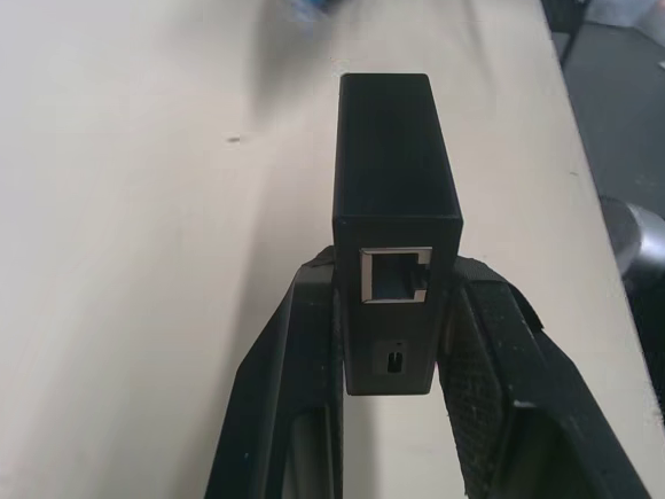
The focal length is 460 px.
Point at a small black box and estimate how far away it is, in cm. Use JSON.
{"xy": [397, 220], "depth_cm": 7.1}
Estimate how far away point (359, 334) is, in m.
0.09
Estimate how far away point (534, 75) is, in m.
0.25
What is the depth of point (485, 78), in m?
0.24
